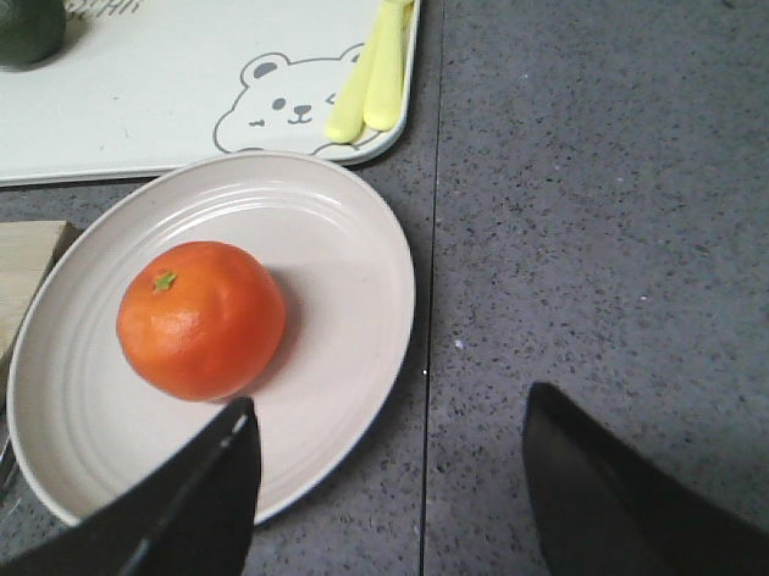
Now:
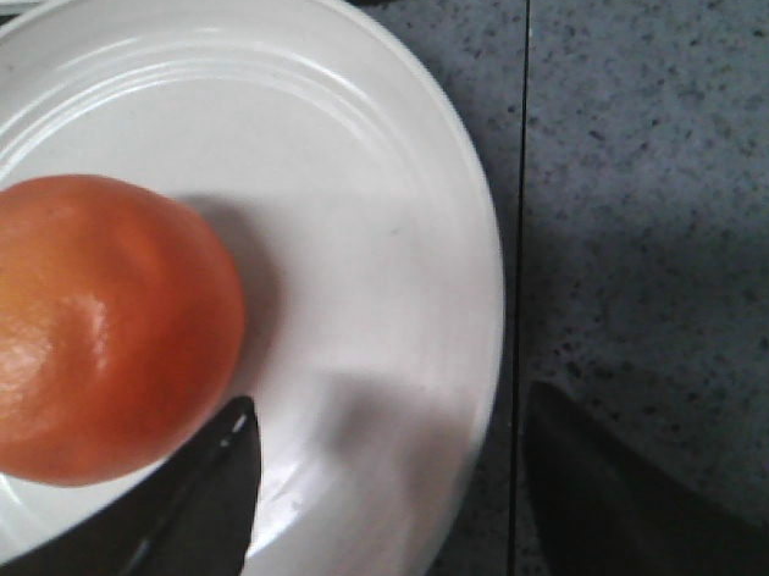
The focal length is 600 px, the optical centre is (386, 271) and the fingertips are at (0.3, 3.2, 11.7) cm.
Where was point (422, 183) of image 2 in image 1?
[379, 252]
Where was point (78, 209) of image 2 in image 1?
[214, 252]
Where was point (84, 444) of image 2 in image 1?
[212, 358]
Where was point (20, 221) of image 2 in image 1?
[187, 256]
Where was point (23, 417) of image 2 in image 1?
[188, 337]
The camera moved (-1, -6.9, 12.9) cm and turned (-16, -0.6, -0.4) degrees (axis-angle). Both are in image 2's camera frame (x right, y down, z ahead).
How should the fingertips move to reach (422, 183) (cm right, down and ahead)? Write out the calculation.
Same point in image 1: (379, 252)
Lens distortion: small
Corrected for the turn = (379, 252) rotated by (16, 0.6, 0.4) degrees = (386, 78)
Disparity in y = 78 - 183 = -105 px
Pixels from centre = 78 - 271 = -193 px
Depth = (focal length * move down - pixels from centre * move ahead) / disparity = (600 * (-6.9) - (-193) * 12.9) / (-105) = (-4140 - (-2489.7)) / (-105) = -1650.3 / (-105) = 15.7 cm
Right of the camera = (x - centre x) * depth / focal length = (422 - 386) * 15.7 / 600 = 0.9 cm
Down from the camera = (y - centre y) * depth / focal length = (183 - 271) * 15.7 / 600 = -2.3 cm
Offset = (right, down, depth) - fingertips = (0.9, -2.3, 15.7) - (0.3, 3.2, 11.7) = (0.6, -5.5, 4.0) cm
Between the fingers? no
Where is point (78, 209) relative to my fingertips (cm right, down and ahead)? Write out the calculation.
Same point in image 1: (214, 252)
Lens distortion: small
Corrected for the turn = (214, 252) rotated by (16, 0.6, 0.4) degrees = (213, 77)
Disparity in x = 213 - 78 = 135 px
Pixels from centre = 213 - 386 = -173 px
Depth = (focal length * move right - pixels from centre * move ahead) / disparity = (600 * (-1) - (-173) * 12.9) / 135 = (-600 - (-2231.7)) / 135 = 1631.7 / 135 = 12.1 cm
Right of the camera = (x - centre x) * depth / focal length = (78 - 386) * 12.1 / 600 = -6.2 cm
Down from the camera = (y - centre y) * depth / focal length = (209 - 271) * 12.1 / 600 = -1.3 cm
Offset = (right, down, depth) - fingertips = (-6.2, -1.3, 12.1) - (0.3, 3.2, 11.7) = (-6.5, -4.5, 0.4) cm
Between the fingers? no
